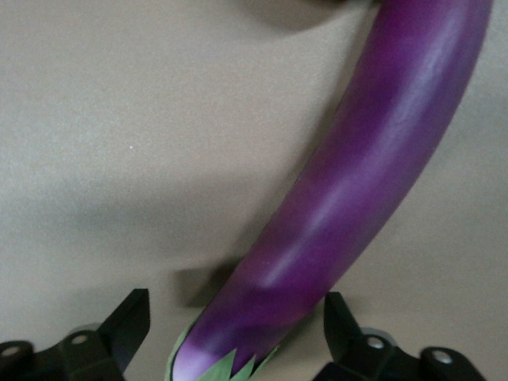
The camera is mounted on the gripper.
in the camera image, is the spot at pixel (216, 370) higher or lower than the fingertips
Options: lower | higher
lower
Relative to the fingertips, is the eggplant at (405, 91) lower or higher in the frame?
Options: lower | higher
higher
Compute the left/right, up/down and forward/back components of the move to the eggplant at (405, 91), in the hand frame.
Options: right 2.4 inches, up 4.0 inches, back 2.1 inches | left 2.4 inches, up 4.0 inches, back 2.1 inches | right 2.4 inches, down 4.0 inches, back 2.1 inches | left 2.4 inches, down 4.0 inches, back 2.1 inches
right 2.4 inches, up 4.0 inches, back 2.1 inches
